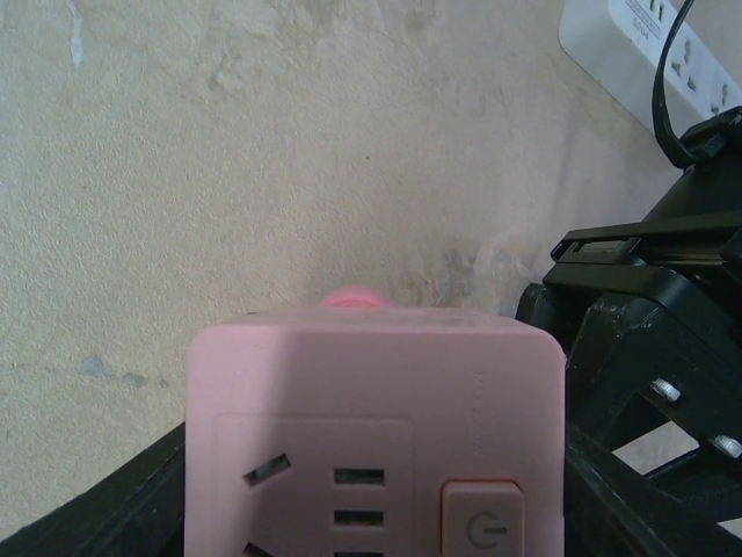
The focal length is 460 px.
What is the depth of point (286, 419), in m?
0.07
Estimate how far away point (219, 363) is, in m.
0.07
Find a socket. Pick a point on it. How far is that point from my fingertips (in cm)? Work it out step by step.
Where the fingertips would meet: at (374, 434), depth ≈ 9.6 cm
Socket: at (377, 442), depth ≈ 6.8 cm
Forward = object depth − fingertip depth = 6.8 − 9.6 = -2.8 cm
Right of the fingertips ≈ 0.0 cm
Down from the fingertips ≈ -0.8 cm
Distance = √(forward² + right² + down²) = √((-2.8)² + 0.0² + (-0.8)²) = 2.9 cm
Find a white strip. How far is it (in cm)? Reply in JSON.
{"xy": [642, 45], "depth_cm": 24.7}
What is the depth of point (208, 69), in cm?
15.6
